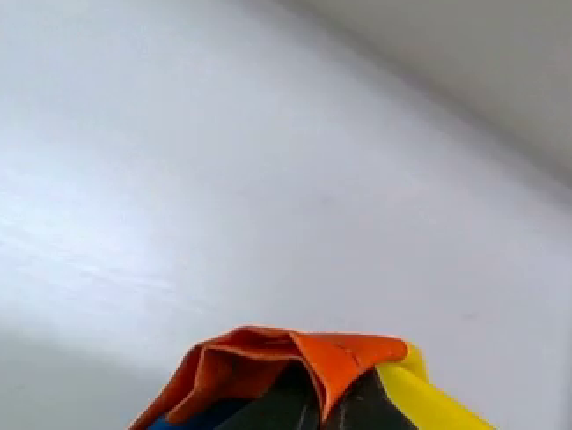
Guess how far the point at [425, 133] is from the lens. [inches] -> Estimated at 30.4 in.
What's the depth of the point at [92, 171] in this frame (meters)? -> Roughly 0.581 m from the viewpoint.
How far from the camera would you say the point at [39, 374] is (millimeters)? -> I'd estimate 526 mm.
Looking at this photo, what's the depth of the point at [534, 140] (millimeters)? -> It's 773 mm away.
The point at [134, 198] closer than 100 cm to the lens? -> Yes.
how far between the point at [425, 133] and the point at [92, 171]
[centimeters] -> About 36.8 cm, straight-line.
